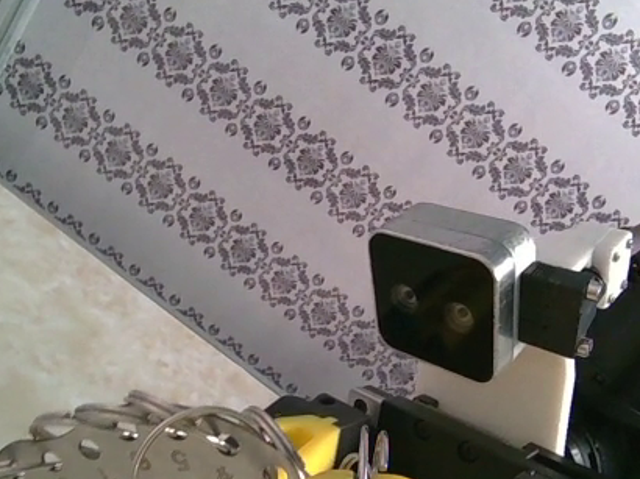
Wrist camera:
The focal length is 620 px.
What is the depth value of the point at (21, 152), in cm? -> roughly 74.2 cm
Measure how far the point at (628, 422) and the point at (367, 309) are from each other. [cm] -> roughly 49.9 cm
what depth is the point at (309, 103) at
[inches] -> roughly 26.4 in
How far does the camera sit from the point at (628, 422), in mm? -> roughly 219 mm
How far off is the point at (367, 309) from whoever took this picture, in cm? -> roughly 71.4 cm
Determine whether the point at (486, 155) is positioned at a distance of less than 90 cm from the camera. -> yes
